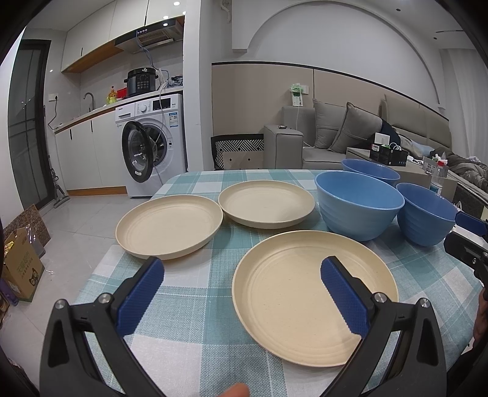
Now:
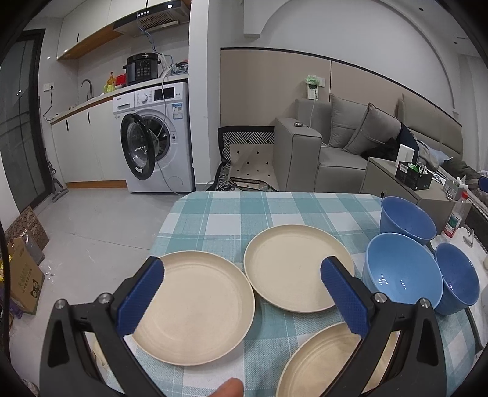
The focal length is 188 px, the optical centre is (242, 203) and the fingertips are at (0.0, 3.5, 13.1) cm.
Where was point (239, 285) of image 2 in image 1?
[213, 214]
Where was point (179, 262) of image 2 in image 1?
[164, 205]
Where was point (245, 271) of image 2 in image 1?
[218, 203]
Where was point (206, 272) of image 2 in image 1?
[186, 210]
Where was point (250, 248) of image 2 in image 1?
[226, 191]
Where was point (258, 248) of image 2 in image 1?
[234, 194]
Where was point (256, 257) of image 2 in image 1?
[231, 199]
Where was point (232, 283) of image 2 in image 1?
[208, 215]
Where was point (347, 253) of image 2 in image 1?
[312, 198]
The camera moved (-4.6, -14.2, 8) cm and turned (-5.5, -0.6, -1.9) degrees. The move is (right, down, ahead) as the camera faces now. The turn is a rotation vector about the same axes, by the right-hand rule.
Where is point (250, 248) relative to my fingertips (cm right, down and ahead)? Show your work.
In image 1: (226, 191)
Lens distortion: small
With the camera's turn undone = (226, 191) rotated by (5.5, 0.6, 1.9) degrees = (229, 172)
Shift in y = 172 − 248 = -76 px
Pixels from centre = 172 − 203 = -31 px
Depth = (focal length × move down − pixels from centre × move ahead) ÷ shift = (188 × (-14.2) − (-31) × 8) ÷ (-76) = (-2669.6 − (-248)) ÷ (-76) = -2421.6 ÷ (-76) = 31.9 cm
Right of the camera ≈ 1.3 cm
Down from the camera ≈ 7.8 cm
From the fingertips = (right, down, depth) − fingertips = (1.3, 7.8, 31.9) − (0.0, 3.5, 13.1) = (1.3, 4.3, 18.8) cm
If I closed now, would that point be between the fingertips? no
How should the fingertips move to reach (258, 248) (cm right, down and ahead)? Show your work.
In image 1: (234, 194)
Lens distortion: small
With the camera's turn undone = (234, 194) rotated by (5.5, 0.6, 1.9) degrees = (237, 176)
Shift in y = 176 − 248 = -72 px
Pixels from centre = 176 − 203 = -27 px
Depth = (focal length × move down − pixels from centre × move ahead) ÷ shift = (188 × (-14.2) − (-27) × 8) ÷ (-72) = (-2669.6 − (-216)) ÷ (-72) = -2453.6 ÷ (-72) = 34.1 cm
Right of the camera ≈ 2.9 cm
Down from the camera ≈ 8.5 cm
From the fingertips = (right, down, depth) − fingertips = (2.9, 8.5, 34.1) − (0.0, 3.5, 13.1) = (2.9, 5.0, 21.0) cm
If I closed now, would that point be between the fingertips? no
